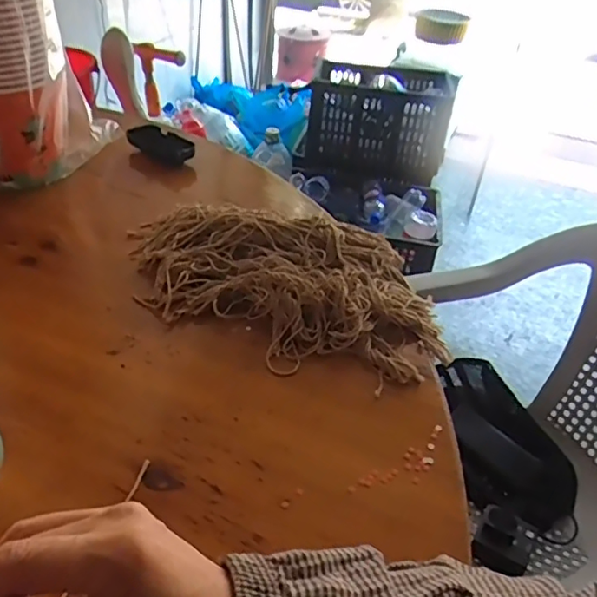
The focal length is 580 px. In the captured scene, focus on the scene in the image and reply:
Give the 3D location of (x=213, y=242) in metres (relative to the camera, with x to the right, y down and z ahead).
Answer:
(-0.091, -0.061, 0.622)

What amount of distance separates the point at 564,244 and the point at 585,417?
0.28m

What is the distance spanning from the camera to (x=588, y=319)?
88.4 cm

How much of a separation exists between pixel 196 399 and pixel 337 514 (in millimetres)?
151

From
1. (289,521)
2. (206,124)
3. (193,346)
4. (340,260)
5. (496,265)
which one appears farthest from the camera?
(206,124)

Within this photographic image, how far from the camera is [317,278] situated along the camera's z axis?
56.7cm

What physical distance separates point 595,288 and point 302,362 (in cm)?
55.9

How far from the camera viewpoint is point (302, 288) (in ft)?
1.81

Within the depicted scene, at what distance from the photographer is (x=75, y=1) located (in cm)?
185.3

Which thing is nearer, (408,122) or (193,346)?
(193,346)

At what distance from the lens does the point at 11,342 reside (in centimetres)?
51.7

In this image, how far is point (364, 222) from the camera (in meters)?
1.71

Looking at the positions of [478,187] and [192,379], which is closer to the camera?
[192,379]

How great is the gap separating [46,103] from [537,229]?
201.4cm

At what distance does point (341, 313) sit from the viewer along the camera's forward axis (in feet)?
1.79

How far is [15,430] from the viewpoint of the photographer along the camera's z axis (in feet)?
1.48

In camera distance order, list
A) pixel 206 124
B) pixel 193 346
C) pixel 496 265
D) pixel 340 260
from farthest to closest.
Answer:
pixel 206 124, pixel 496 265, pixel 340 260, pixel 193 346

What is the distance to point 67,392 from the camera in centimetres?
48.3

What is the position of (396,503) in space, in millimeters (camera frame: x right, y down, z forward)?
(71, 150, 421)

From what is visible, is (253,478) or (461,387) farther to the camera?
(461,387)

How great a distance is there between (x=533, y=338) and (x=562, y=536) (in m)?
1.03

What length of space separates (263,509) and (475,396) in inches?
25.71

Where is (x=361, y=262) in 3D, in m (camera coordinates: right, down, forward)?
(0.067, -0.038, 0.611)
